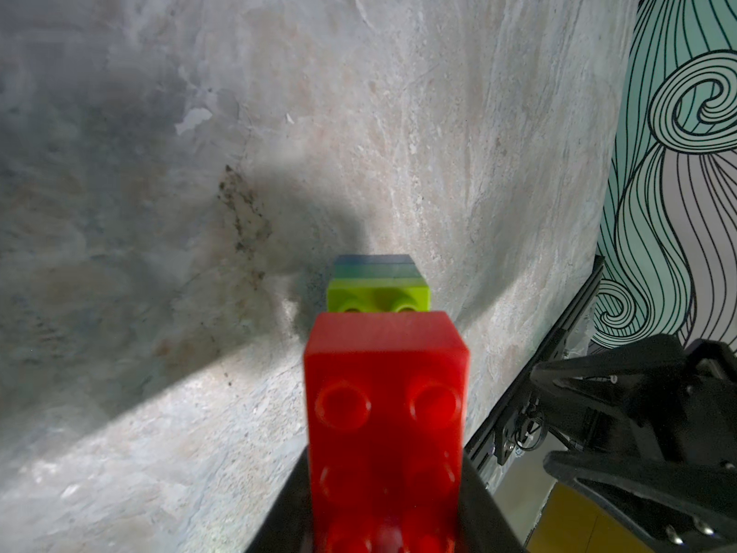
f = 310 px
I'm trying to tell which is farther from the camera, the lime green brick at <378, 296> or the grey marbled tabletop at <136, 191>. The lime green brick
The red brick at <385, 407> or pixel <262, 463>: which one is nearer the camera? The red brick at <385, 407>
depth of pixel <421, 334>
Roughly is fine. 0.07 m
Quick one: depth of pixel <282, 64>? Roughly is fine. 0.11 m
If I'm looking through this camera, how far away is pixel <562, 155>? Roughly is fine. 0.30 m
